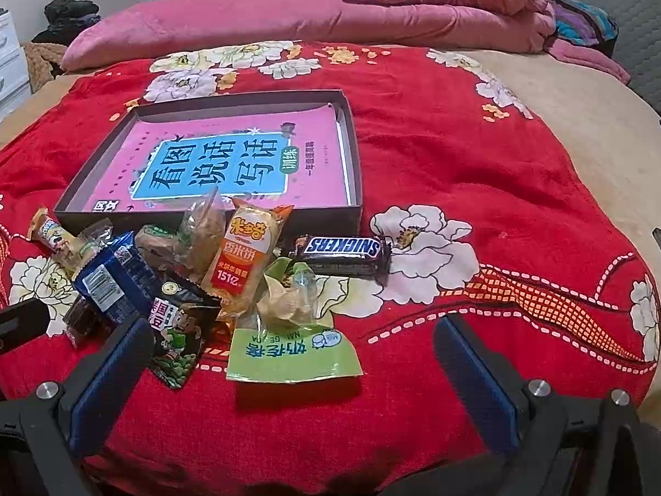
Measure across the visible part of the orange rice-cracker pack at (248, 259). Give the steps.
Real span ≈ 3.6 cm
Edge pixels: (219, 247), (265, 267)
Apparent span = √((265 - 219)² + (267 - 247)²) = 50 px
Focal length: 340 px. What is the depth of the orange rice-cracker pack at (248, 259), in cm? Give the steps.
Depth = focal length × real span / apparent span = 340 × 3.6 / 50 = 24.5 cm
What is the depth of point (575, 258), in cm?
22.1
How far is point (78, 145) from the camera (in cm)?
42.7
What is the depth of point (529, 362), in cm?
17.9
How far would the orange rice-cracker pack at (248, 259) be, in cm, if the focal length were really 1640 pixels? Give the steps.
Depth = focal length × real span / apparent span = 1640 × 3.6 / 50 = 118.1 cm
